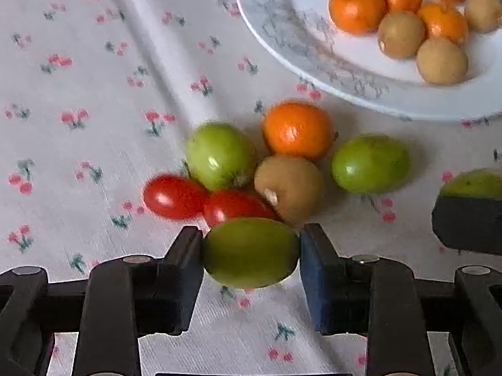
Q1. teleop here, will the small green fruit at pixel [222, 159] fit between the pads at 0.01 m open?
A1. Nope

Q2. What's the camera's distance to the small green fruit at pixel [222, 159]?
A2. 0.208 m

